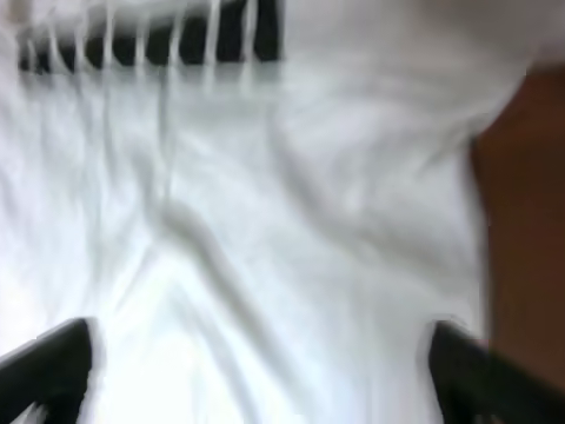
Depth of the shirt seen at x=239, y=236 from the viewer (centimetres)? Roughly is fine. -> Approximately 29 cm
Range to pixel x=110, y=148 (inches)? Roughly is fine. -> Approximately 12 in
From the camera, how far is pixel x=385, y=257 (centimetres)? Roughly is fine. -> Approximately 26 cm
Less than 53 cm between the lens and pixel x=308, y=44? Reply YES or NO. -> YES
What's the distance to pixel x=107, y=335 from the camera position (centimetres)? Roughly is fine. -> Approximately 34 cm
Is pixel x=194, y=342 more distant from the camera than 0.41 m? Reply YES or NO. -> NO
